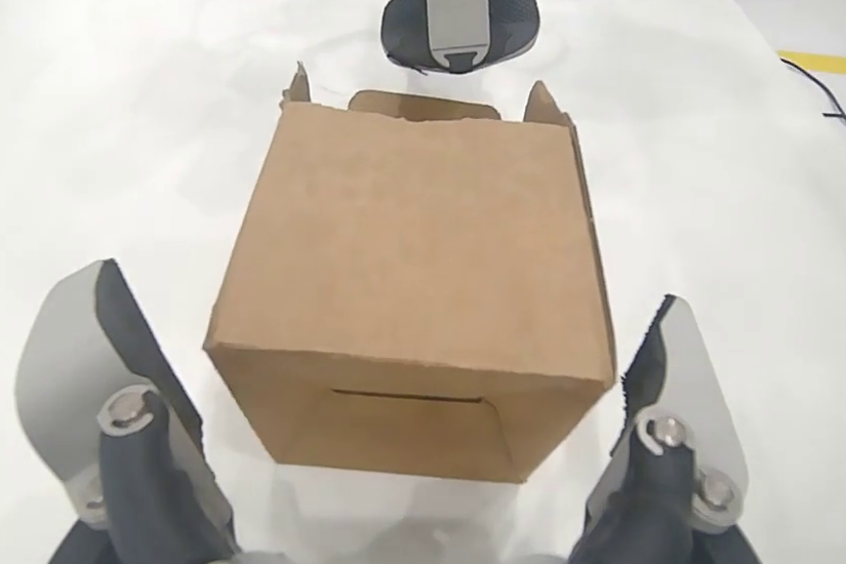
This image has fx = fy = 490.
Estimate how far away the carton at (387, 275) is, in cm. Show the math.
True size ≈ 8.0 cm
Edges: (228, 265), (606, 291)
Size in the image = √((606 - 228)² + (291 - 265)²) = 379 px
Distance from the camera = focal length × true size / size in the image = 490 × 8.0 / 379 = 10.3 cm
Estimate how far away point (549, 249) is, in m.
0.109
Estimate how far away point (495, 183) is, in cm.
12.3
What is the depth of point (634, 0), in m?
0.363
